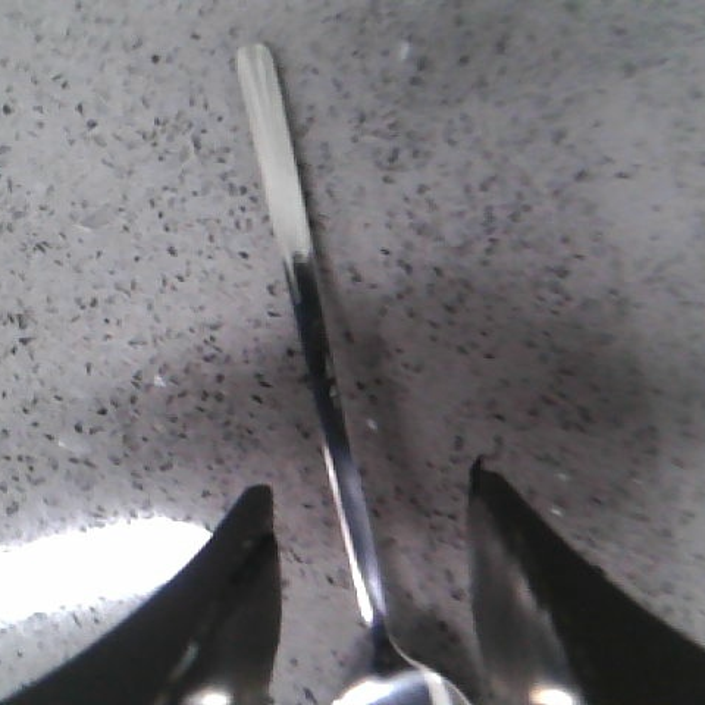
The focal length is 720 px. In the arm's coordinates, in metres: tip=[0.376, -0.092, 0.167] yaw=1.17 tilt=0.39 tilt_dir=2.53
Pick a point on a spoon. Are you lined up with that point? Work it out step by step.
Spoon: pixel (392, 679)
Where the gripper would land: (358, 476)
Error right in the picture ≈ 0.006 m
Error up in the picture ≈ -0.048 m
Picture right, in the arm's axes = (cos(yaw), sin(yaw)) = (cos(1.17), sin(1.17)) = (0.390, 0.921)
Picture up, in the arm's axes = (-sin(yaw), cos(yaw)) = (-0.921, 0.390)
Move = error right × picture right + error up × picture up = 0.006 × (0.390, 0.921) + (-0.048) × (-0.921, 0.390) = (0.047, -0.013) m
Target = tip + move = (0.376, -0.092) + (0.047, -0.013) = (0.423, -0.105) m
Distance to move = √(0.047² + (-0.013)²) = 0.049 m
Lined up (within 0.02 m)? 0.049 ≥ 0.02, so no
